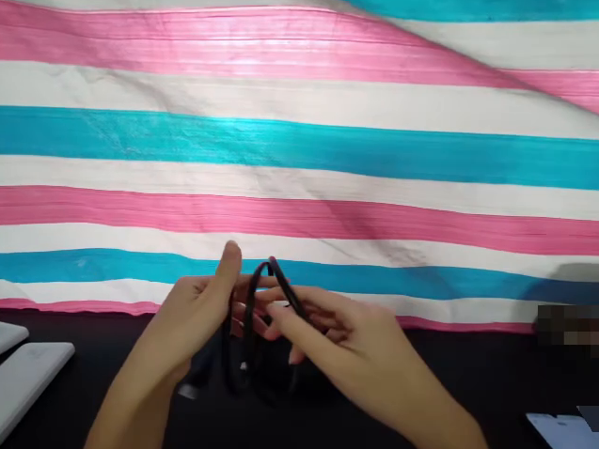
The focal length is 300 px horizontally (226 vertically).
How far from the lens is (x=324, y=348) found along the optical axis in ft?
0.638

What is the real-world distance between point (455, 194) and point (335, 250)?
0.199m

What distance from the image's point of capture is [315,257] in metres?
0.487

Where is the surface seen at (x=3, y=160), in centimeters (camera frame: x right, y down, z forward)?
(-42.8, -12.3, 39.2)

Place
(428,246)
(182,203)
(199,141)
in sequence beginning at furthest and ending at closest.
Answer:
(428,246) > (182,203) > (199,141)

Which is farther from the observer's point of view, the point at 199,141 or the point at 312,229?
the point at 312,229

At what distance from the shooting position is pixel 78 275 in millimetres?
535

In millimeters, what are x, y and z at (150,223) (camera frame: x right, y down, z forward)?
(-238, -3, 457)

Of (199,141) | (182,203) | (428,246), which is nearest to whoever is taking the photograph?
(199,141)

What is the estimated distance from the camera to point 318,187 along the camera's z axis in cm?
44.0

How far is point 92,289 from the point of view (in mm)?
554

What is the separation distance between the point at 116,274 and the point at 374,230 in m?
0.481

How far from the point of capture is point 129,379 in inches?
6.93

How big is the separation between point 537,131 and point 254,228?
392 millimetres

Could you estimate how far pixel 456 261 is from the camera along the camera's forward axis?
1.745ft

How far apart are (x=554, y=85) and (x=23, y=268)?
0.937 metres

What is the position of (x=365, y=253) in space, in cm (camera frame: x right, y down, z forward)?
(10.5, 6.2, 49.6)

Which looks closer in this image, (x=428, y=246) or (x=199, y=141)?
(x=199, y=141)

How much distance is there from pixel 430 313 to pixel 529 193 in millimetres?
306

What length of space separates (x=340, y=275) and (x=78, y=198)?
0.461 meters

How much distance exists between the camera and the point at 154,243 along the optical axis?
478 millimetres

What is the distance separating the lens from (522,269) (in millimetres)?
543
